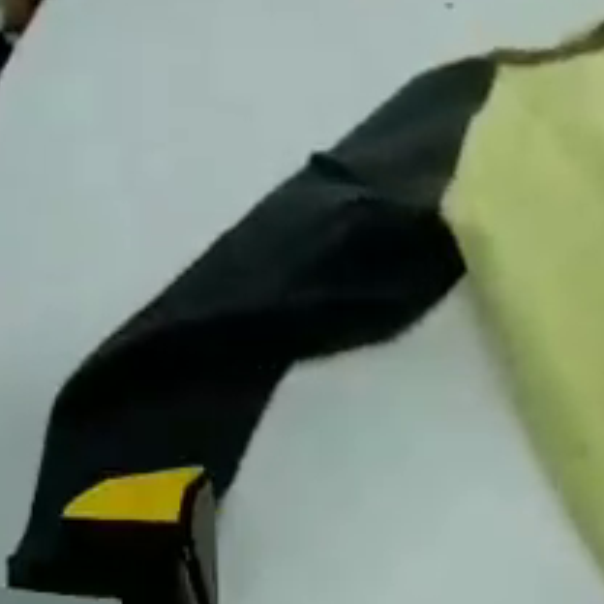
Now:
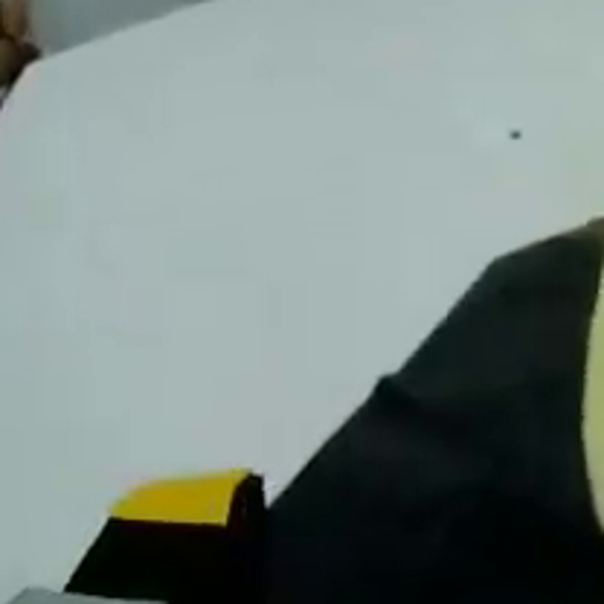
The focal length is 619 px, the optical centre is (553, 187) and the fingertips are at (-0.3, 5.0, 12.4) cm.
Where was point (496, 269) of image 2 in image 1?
[412, 83]
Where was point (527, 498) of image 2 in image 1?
[402, 210]
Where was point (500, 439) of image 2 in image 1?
[394, 179]
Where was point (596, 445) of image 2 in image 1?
[462, 182]
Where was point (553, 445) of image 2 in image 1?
[431, 182]
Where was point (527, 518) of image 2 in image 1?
[400, 223]
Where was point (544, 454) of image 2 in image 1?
[424, 187]
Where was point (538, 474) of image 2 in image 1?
[416, 198]
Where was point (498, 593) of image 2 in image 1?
[370, 270]
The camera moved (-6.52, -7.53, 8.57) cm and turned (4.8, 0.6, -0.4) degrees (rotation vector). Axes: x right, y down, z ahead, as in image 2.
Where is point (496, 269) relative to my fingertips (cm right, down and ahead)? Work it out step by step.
Same point in image 1: (412, 83)
Lens distortion: small
Without the rotation = (412, 83) rotated by (-4.8, -0.6, 0.4) degrees = (407, 135)
Parallax in y = 135 - 269 = -134 px
Pixels from centre = 135 - 187 = -52 px
Depth = (focal length × move down - pixels from centre × move ahead) / parallax = (619 × (-7.53) - (-52) × 8.57) / (-134) = (-4661.07 - (-445.64)) / (-134) = -4215.43 / (-134) = 31.5 cm
Right of the camera = (x - centre x) × depth / focal length = (496 - 553) × 31.5 / 619 = -2.9 cm
Down from the camera = (y - centre y) × depth / focal length = (269 - 187) × 31.5 / 619 = 4.2 cm
From the fingertips = (right, down, depth) - fingertips = (-2.9, 4.2, 31.5) - (-0.3, 5.0, 12.4) = (-2.6, -0.8, 19.1) cm
Would closing now pinch that exact spot? no
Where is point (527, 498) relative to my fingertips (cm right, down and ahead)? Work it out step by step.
Same point in image 1: (402, 210)
Lens distortion: too large to triangulate
Depth by eye ≈ 19.8 cm
Right of the camera ≈ -0.9 cm
Down from the camera ≈ 10.9 cm
From the fingertips = (right, down, depth) - fingertips = (-0.9, 10.9, 19.8) - (-0.3, 5.0, 12.4) = (-0.6, 5.9, 7.4) cm
Would closing now pinch that exact spot? no
